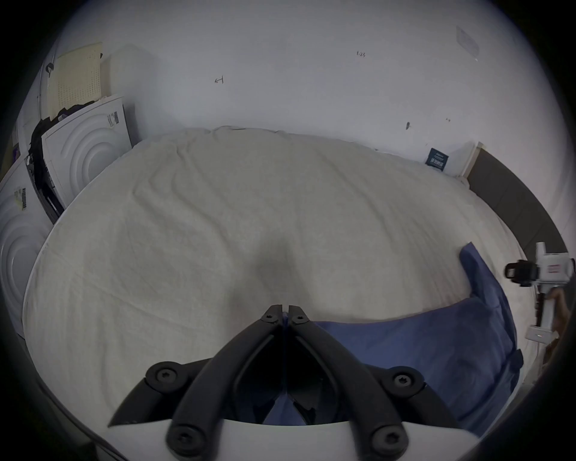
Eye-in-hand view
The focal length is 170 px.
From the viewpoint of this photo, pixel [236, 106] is 26 inches away.
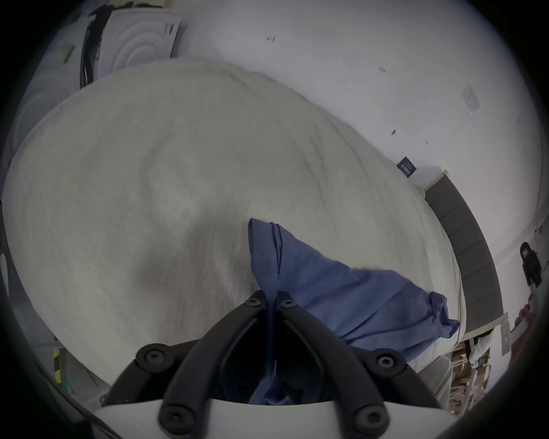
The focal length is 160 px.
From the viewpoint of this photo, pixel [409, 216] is 18 inches away.
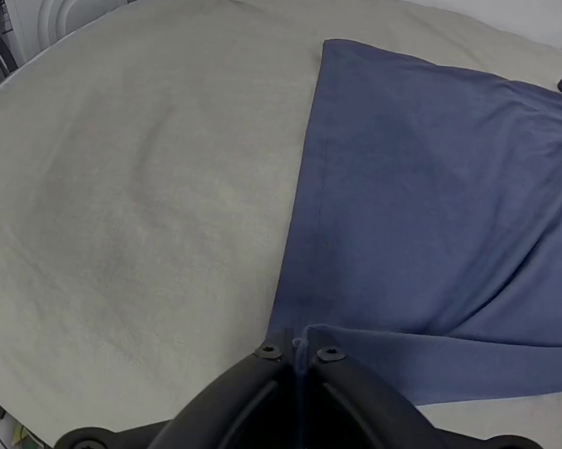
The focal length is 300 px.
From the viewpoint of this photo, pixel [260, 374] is 3 inches away.
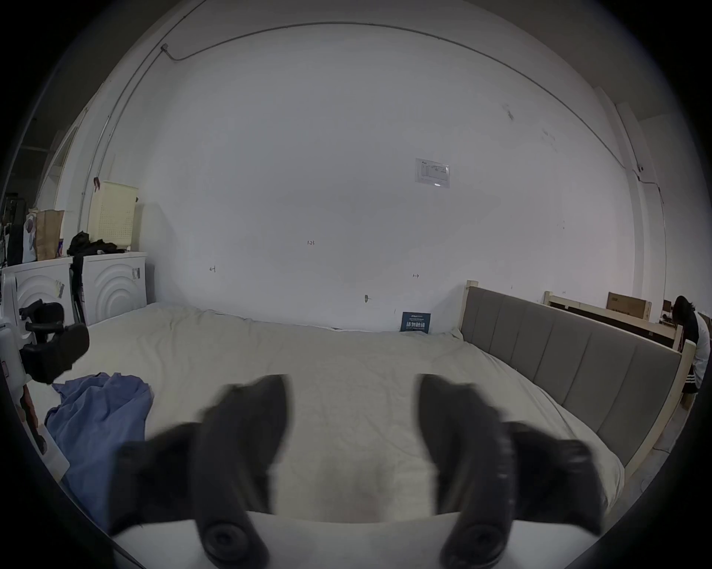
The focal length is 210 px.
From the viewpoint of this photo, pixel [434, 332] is 48 inches away.
